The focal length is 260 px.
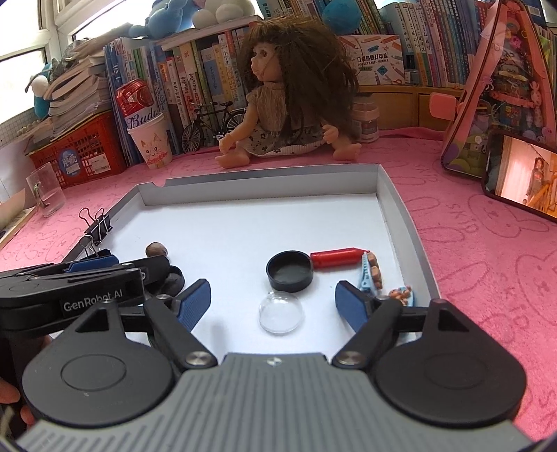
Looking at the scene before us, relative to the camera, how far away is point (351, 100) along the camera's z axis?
344 millimetres

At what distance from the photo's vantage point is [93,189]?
18.52 inches

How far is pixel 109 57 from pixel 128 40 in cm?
5.5

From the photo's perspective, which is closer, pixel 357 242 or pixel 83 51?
pixel 357 242

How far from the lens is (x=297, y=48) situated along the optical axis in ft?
0.950

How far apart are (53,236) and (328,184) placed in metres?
0.436

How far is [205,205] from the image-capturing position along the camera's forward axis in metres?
0.298

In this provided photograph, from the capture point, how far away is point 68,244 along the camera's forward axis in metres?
0.288

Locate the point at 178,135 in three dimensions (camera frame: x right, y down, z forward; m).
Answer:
(-0.207, -0.186, 0.509)

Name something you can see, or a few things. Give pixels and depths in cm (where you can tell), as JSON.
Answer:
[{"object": "black cap", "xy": [290, 271], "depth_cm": 18.8}, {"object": "blue clip", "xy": [366, 275], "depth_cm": 16.4}, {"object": "red cylinder", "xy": [336, 258], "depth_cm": 18.7}, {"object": "phone", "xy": [522, 177]}, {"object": "shallow white tray", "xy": [261, 174], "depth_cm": 27.9}, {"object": "pink case", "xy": [501, 87]}]

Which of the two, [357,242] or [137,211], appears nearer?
[357,242]

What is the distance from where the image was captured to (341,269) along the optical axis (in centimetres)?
18.8

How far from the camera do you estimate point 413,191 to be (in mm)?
261

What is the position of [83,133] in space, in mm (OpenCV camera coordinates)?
(-458, -211, 468)

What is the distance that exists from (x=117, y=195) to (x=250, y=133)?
0.258 metres

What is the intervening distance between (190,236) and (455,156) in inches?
12.92

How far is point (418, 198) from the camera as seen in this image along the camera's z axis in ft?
0.819
